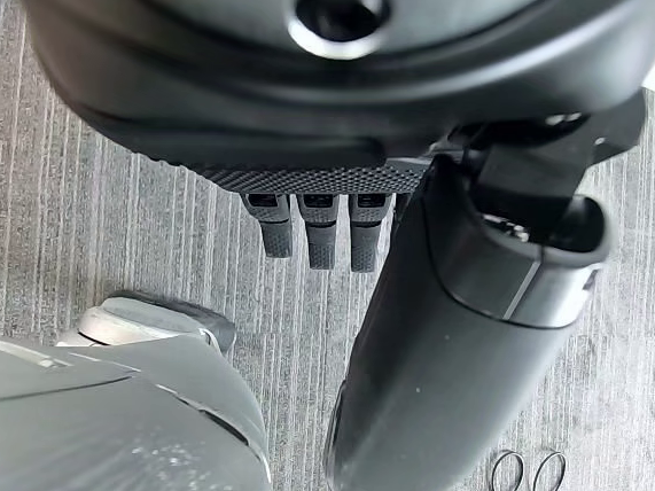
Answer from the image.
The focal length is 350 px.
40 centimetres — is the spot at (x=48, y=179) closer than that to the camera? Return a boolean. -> False
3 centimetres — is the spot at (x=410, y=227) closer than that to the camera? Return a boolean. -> False
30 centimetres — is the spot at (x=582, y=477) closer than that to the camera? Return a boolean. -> False
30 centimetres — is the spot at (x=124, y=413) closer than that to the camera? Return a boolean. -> True
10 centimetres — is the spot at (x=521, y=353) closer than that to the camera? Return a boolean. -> True
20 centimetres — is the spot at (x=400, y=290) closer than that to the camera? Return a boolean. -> True
